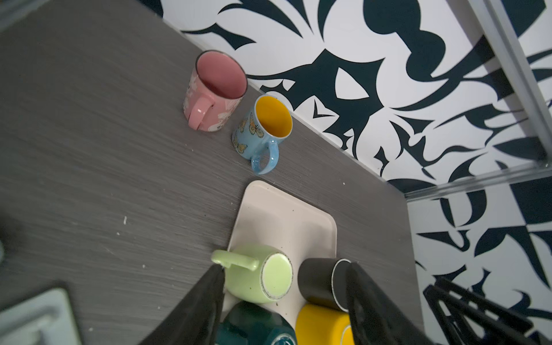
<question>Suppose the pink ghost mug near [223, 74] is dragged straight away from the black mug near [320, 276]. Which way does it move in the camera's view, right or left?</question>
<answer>left</answer>
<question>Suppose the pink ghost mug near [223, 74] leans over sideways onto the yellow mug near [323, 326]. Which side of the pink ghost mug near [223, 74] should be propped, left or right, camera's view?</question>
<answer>right</answer>
